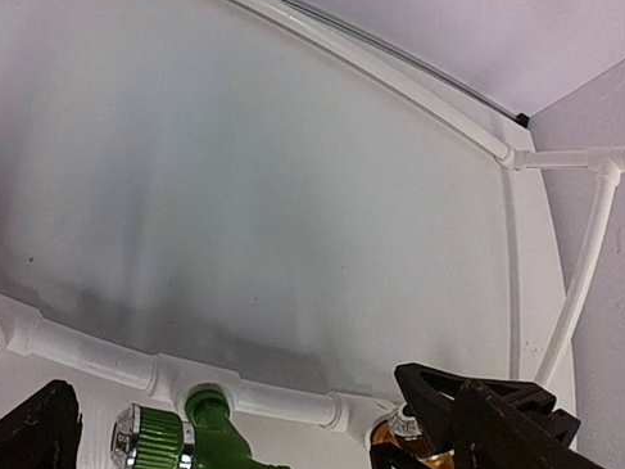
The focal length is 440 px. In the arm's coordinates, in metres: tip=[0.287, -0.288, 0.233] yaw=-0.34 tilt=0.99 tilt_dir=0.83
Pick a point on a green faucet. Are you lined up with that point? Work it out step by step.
Green faucet: at (155, 447)
Where the gripper would land if it went straight down: (109, 379)
Gap right in the image ≈ 0.003 m
Gap up in the image ≈ -0.027 m
Image right, in the arm's axes = (cos(yaw), sin(yaw)) = (cos(-0.34), sin(-0.34)) = (0.943, -0.333)
Image up, in the arm's axes = (-sin(yaw), cos(yaw)) = (0.333, 0.943)
Move = gap right * image right + gap up * image up = 0.003 * (0.943, -0.333) + (-0.027) * (0.333, 0.943) = (-0.006, -0.026) m
Goal = tip + move = (0.287, -0.288) + (-0.006, -0.026) = (0.281, -0.314) m
Distance to move = sqrt((-0.006)^2 + (-0.026)^2) = 0.027 m
Lined up (within 0.02 m)? 0.027 >= 0.02, so no
